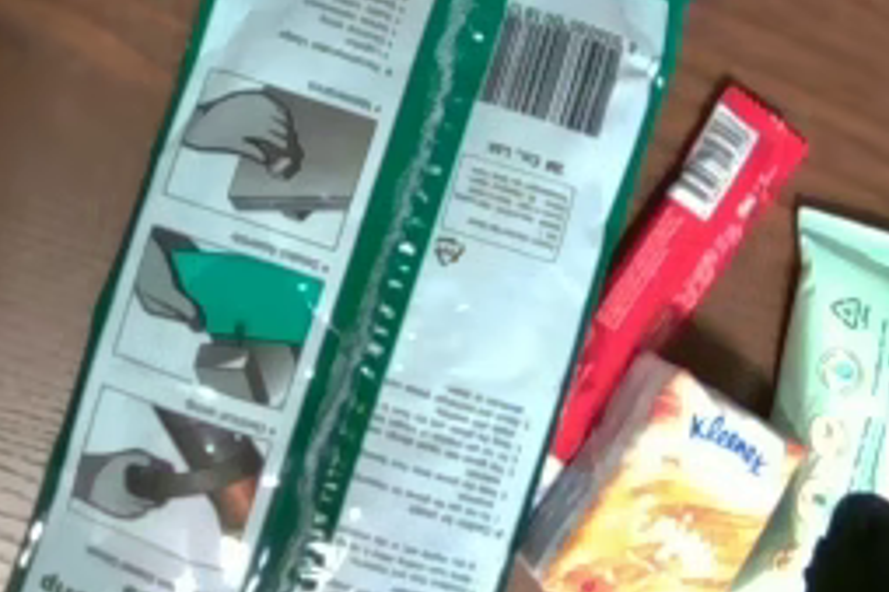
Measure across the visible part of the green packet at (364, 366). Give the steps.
True span ≈ 13.0 cm
Opposite edges: (110, 283), (546, 425)
Apparent span = sqrt((546 - 110)^2 + (425 - 283)^2) = 459 px
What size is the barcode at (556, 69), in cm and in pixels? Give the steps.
True span ≈ 3.4 cm
Opposite edges: (497, 50), (610, 87)
Apparent span = sqrt((610 - 497)^2 + (87 - 50)^2) = 119 px
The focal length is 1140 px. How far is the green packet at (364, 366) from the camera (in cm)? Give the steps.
Distance = focal length * true span / apparent span = 1140 * 13.0 / 459 = 32.3 cm
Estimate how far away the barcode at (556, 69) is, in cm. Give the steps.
Distance = focal length * true span / apparent span = 1140 * 3.4 / 119 = 32.6 cm
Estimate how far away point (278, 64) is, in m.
0.324
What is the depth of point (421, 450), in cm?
32.2
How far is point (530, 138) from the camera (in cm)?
32.6
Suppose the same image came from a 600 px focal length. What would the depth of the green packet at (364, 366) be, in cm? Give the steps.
Distance = focal length * true span / apparent span = 600 * 13.0 / 459 = 17.0 cm
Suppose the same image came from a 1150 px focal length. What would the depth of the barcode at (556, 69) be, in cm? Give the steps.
Distance = focal length * true span / apparent span = 1150 * 3.4 / 119 = 32.9 cm
